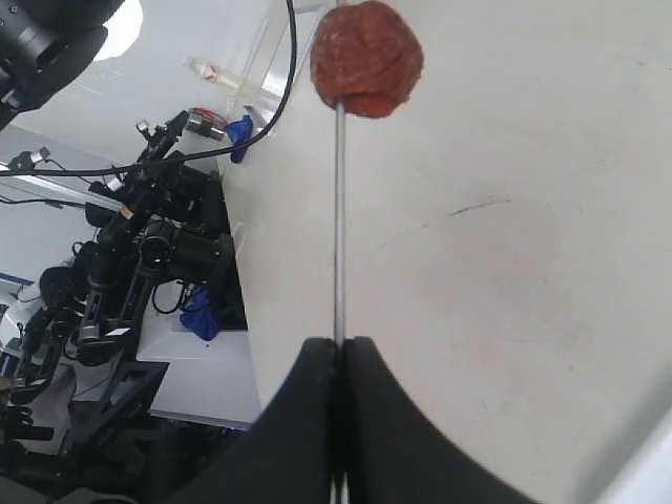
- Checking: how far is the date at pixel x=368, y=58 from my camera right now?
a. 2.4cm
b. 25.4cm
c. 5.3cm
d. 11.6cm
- d.
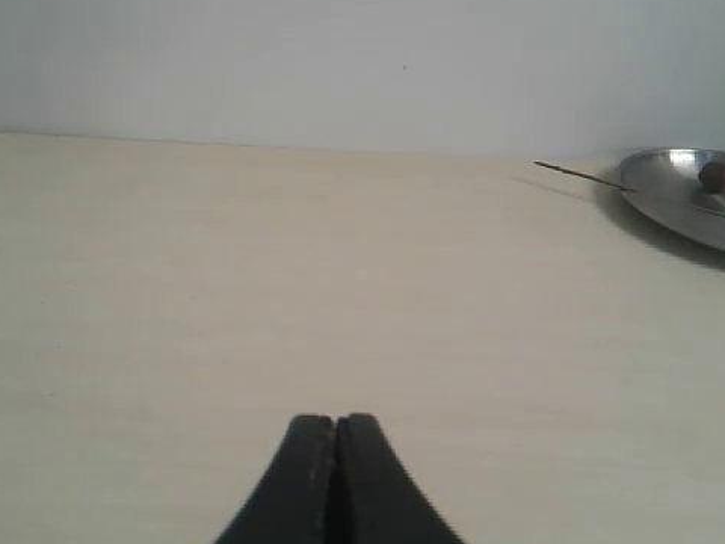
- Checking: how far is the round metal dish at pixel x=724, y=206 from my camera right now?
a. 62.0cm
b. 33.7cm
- a.
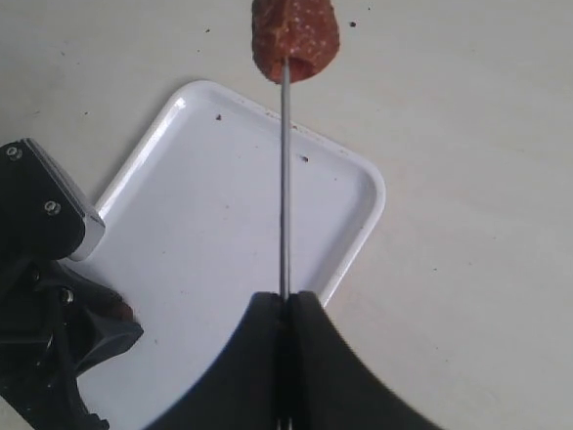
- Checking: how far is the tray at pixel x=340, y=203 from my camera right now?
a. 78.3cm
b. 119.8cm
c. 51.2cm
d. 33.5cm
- d.
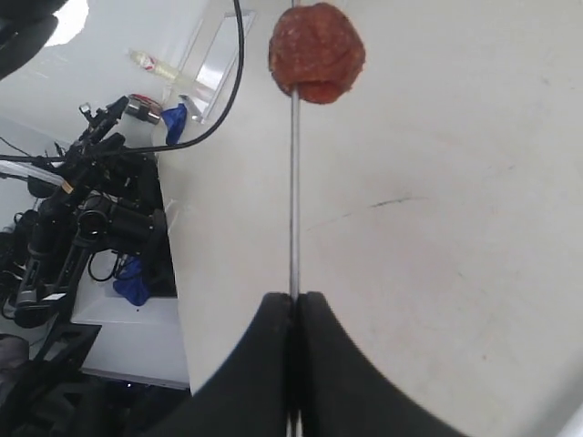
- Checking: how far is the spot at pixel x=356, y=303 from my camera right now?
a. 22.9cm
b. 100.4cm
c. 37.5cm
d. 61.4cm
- c.
